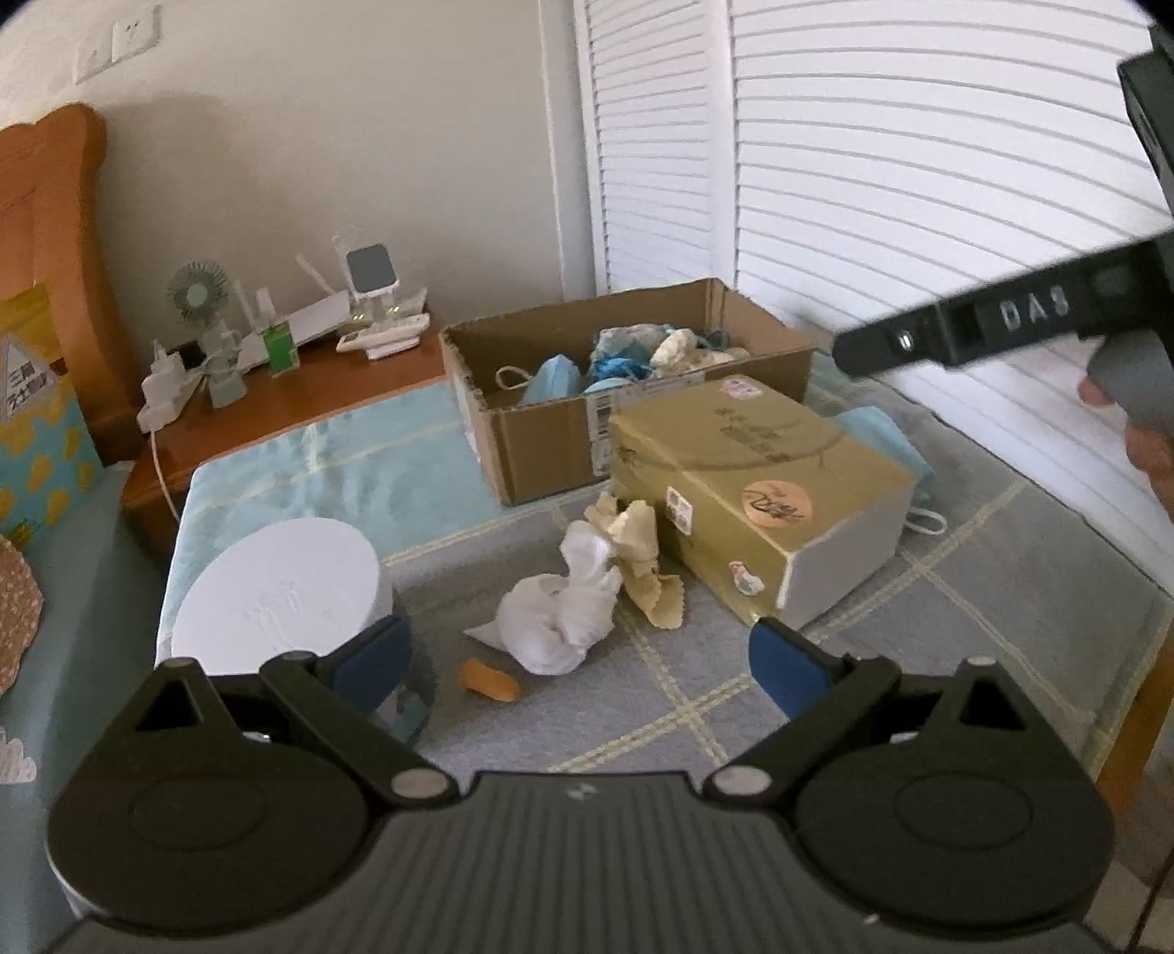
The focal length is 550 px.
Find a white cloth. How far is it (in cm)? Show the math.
Location: (548, 621)
Opposite edges: (513, 656), (614, 553)
Size in pixels = √((614 − 513)² + (656 − 553)²) = 144 px
Real size ≈ 6.3 cm
Distance from the camera = focal length × real size / size in pixels = 550 × 6.3 / 144 = 24.1 cm
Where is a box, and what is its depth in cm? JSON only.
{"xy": [764, 494], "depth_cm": 21.9}
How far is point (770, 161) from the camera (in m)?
0.453
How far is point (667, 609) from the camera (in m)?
0.249
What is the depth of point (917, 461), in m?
0.270
